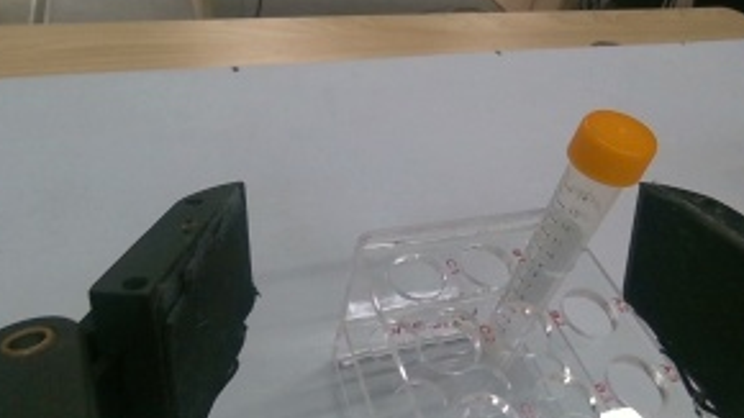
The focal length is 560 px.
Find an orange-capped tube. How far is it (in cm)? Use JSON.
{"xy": [614, 142], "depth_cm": 14.4}
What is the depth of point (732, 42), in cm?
52.9
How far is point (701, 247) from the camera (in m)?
0.086
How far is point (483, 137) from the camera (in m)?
0.346
